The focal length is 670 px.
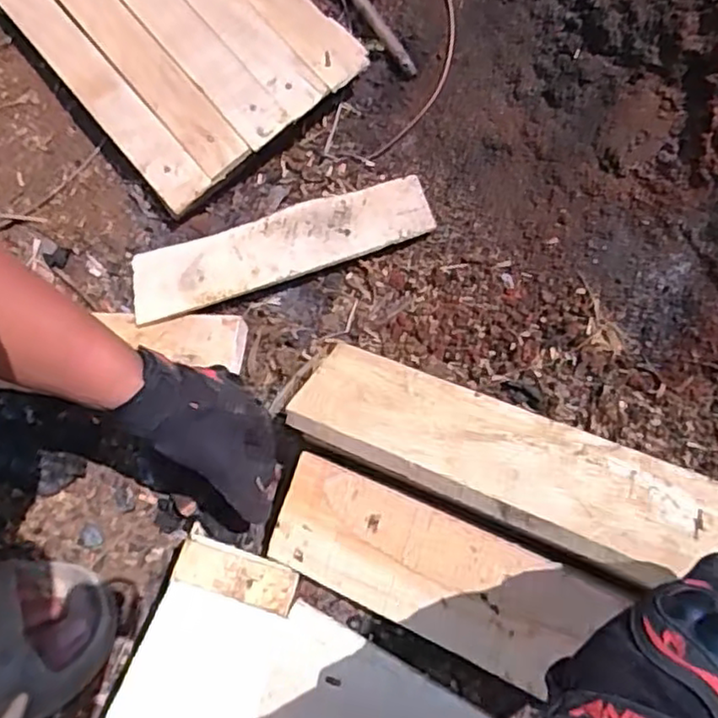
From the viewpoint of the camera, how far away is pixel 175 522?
635mm

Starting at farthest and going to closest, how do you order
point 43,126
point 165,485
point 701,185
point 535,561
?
point 43,126, point 165,485, point 701,185, point 535,561

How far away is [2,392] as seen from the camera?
0.68 meters

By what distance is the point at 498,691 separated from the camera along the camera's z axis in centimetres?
53.7

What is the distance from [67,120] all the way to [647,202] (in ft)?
2.13

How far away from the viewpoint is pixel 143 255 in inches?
28.23

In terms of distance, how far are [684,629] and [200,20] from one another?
2.332 feet

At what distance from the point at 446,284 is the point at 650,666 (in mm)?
418

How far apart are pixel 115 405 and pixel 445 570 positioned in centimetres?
27.5

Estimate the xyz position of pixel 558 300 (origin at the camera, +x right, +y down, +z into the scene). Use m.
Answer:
(0.185, -0.056, 0.620)

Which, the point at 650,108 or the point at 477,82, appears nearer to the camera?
the point at 650,108

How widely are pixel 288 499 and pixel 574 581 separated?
0.23 metres

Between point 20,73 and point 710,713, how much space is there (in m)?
0.88

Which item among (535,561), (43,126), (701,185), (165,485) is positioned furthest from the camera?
(43,126)

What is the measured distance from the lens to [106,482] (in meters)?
0.66

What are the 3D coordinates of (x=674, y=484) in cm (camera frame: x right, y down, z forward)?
(22.8, 8.8, 49.9)

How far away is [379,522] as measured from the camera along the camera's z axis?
0.56 metres

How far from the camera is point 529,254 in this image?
25.40 inches

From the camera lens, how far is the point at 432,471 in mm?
508

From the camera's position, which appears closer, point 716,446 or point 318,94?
point 716,446

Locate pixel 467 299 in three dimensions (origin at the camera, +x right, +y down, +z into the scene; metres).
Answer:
(0.106, -0.060, 0.651)

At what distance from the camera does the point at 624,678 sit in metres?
0.29

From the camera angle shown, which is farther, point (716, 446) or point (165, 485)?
point (165, 485)
